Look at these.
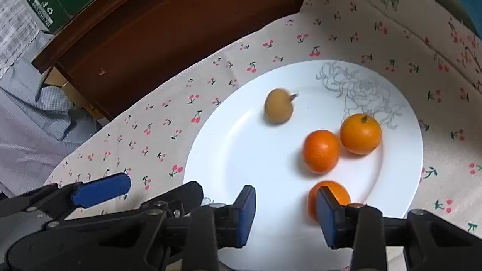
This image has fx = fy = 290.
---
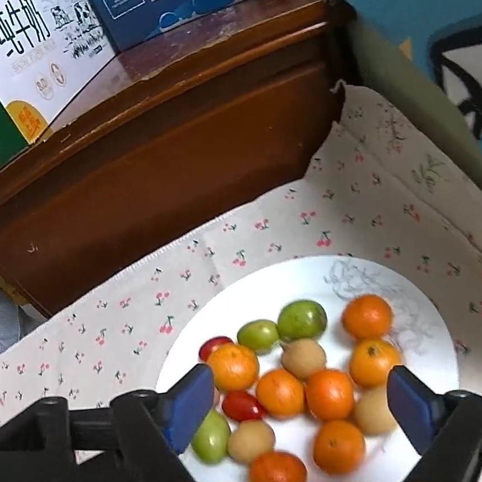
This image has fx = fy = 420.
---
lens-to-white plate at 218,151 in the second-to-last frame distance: 26.5 cm.
